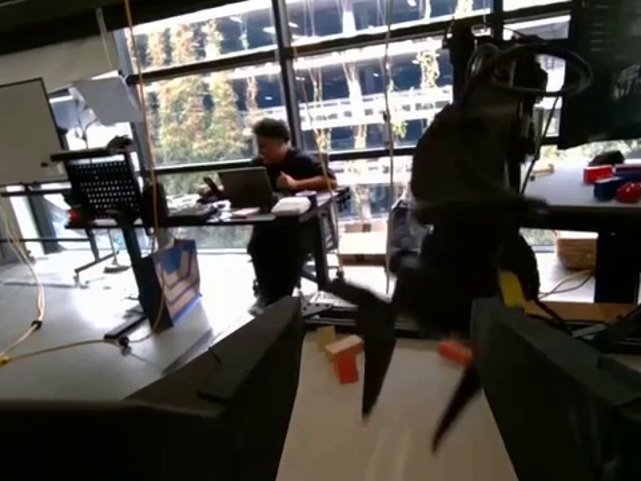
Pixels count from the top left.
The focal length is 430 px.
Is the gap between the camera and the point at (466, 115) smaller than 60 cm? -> Yes
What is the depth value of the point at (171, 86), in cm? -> 364.9 cm, roughly.
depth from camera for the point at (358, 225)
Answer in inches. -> Roughly 138.9 in.
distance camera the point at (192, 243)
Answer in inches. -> That's 130.1 in.
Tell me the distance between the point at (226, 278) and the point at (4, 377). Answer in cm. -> Around 158.6 cm.
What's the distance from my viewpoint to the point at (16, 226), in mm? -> 4612 mm.
